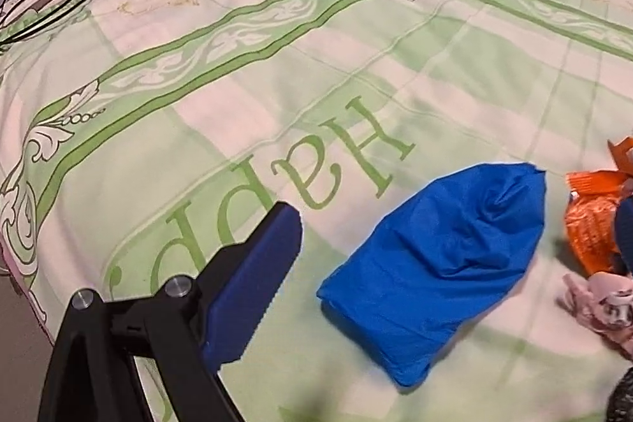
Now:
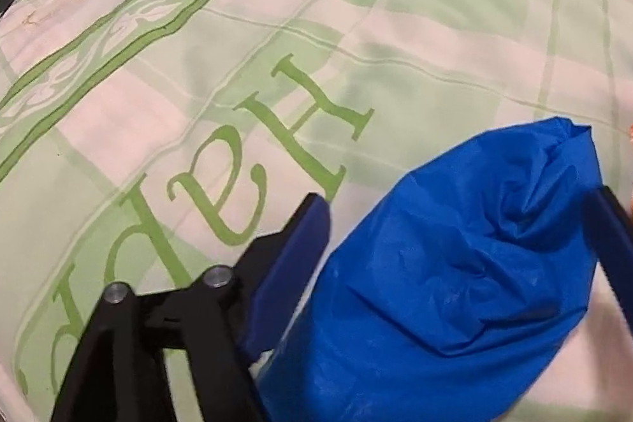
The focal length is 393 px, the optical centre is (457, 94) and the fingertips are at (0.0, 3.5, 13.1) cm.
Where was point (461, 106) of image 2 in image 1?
[471, 151]
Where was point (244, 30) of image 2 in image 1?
[324, 71]
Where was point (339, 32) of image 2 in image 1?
[394, 87]
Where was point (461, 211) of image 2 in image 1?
[462, 202]
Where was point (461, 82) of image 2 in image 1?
[474, 136]
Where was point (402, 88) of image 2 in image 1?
[434, 133]
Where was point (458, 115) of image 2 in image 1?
[468, 156]
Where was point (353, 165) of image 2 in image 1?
[398, 175]
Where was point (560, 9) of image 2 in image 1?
[556, 94]
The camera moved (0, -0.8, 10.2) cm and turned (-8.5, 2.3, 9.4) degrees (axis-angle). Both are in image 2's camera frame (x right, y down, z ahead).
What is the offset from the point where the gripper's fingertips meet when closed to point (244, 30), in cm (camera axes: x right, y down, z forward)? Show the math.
In image 1: (324, 71)
Lens distortion: too large to triangulate
Estimated depth ≈ 23.0 cm
Right of the camera ≈ -14.1 cm
Down from the camera ≈ -4.2 cm
From the fingertips = (right, down, depth) − fingertips = (-14.1, -4.2, 23.0) − (0.0, 3.5, 13.1) = (-14.1, -7.7, 9.9) cm
Between the fingers? no
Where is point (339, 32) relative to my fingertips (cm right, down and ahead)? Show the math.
In image 1: (394, 87)
Lens distortion: too large to triangulate
Estimated depth ≈ 24.0 cm
Right of the camera ≈ -7.5 cm
Down from the camera ≈ -3.9 cm
From the fingertips = (right, down, depth) − fingertips = (-7.5, -3.9, 24.0) − (0.0, 3.5, 13.1) = (-7.5, -7.4, 10.9) cm
Between the fingers? no
